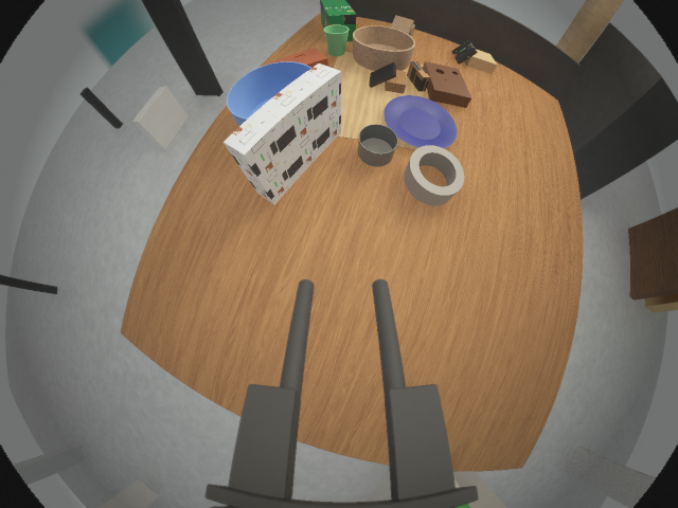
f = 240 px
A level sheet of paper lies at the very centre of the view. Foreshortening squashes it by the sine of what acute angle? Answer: 78 deg.
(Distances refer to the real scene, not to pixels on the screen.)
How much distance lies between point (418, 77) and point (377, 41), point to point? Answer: 24.2 cm.
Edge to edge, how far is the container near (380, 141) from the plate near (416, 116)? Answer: 1.9 cm.
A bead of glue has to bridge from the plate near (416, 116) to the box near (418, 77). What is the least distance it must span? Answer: 4.0 cm.
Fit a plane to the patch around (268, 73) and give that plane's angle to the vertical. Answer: 2 deg.
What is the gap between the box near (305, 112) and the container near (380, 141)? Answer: 4.9 cm.
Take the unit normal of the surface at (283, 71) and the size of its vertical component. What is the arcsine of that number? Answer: 2 deg.
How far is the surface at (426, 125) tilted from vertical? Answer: 90 deg.
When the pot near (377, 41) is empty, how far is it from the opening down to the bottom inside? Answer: 6.9 cm.
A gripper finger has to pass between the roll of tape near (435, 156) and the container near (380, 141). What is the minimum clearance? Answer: 3.3 cm.
